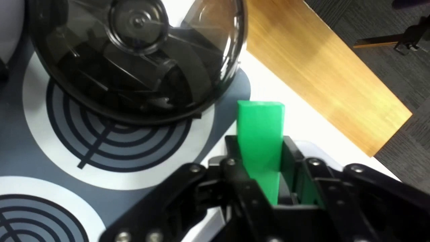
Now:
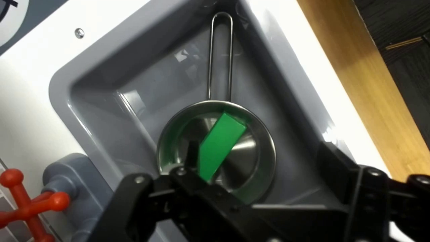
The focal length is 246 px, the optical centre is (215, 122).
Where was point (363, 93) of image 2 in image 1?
[333, 74]
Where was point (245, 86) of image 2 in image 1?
hidden
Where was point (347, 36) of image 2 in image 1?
[304, 30]
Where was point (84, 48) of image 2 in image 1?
out of view
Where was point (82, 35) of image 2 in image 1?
out of view
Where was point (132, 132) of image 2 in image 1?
out of view
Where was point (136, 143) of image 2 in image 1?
out of view
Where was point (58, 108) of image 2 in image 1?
out of view
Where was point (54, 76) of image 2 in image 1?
out of view
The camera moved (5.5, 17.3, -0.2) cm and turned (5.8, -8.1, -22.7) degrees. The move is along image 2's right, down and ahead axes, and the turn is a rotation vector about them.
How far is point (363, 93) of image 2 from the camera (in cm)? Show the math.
Match in image 1: (333, 74)
Lens distortion: small
Corrected for the turn = (333, 74) rotated by (-5.8, 8.1, 22.7) degrees = (383, 156)
Shift in y = 156 - 93 = 63 px
Pixels from centre = 156 - 122 = 34 px
Depth = (focal length × move down - pixels from centre × move ahead) / shift = (246 × 17.3 - 34 × (-0.2)) / 63 = (4255.8 - (-6.8)) / 63 = 4262.6 / 63 = 67.7 cm
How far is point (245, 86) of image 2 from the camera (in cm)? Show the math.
Match in image 1: hidden, so can't triangulate
Depth ≈ 24.5 cm
